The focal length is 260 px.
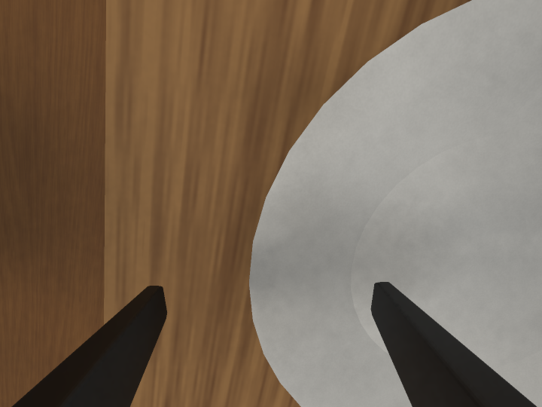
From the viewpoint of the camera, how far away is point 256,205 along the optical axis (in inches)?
4.54

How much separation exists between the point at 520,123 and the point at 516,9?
4.1 cm

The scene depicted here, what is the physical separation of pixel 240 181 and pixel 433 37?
8.3 cm

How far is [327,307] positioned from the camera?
0.121m

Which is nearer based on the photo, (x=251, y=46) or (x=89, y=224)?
(x=251, y=46)

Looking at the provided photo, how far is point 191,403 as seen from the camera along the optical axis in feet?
0.490

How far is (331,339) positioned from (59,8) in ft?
0.571

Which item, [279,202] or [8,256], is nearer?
[279,202]

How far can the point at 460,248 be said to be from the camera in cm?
11.8

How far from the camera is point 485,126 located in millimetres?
101

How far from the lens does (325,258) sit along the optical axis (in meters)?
0.113

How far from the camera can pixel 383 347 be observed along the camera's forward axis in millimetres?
134

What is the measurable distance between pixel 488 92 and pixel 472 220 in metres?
0.052

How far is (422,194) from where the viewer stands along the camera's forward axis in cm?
11.0

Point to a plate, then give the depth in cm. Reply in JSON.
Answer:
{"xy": [412, 211], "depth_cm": 11.2}

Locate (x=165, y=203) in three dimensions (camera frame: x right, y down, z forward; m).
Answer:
(-0.047, 0.000, 0.115)

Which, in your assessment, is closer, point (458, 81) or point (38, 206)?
point (458, 81)

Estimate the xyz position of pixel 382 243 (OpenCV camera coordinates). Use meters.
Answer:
(0.050, 0.018, 0.117)
